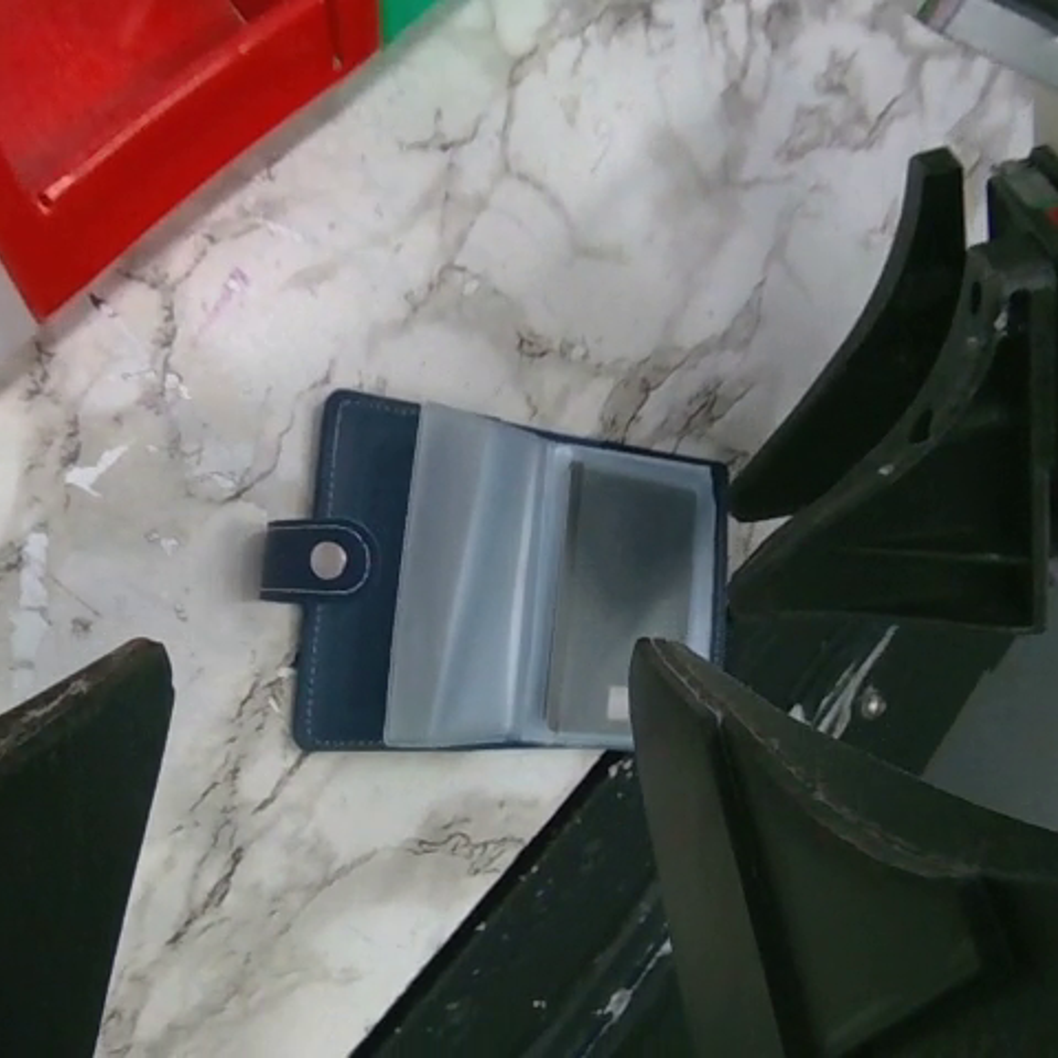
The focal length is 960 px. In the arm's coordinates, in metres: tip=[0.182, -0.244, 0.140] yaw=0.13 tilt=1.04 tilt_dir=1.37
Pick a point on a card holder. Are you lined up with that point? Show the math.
Card holder: pixel (501, 549)
Spot straight below the gripper: (195, 646)
Gap right in the image ≈ 0.088 m
Gap up in the image ≈ 0.029 m
Image right, in the arm's axes = (cos(yaw), sin(yaw)) = (cos(0.13), sin(0.13)) = (0.992, 0.130)
Image up, in the arm's axes = (-sin(yaw), cos(yaw)) = (-0.130, 0.992)
Move = gap right × image right + gap up × image up = 0.088 × (0.992, 0.130) + 0.029 × (-0.130, 0.992) = (0.084, 0.040) m
New position = tip + move = (0.182, -0.244) + (0.084, 0.040) = (0.266, -0.204) m
Distance to move = √(0.084² + 0.040²) = 0.093 m
Lined up (within 0.02 m)? 0.093 ≥ 0.02, so no
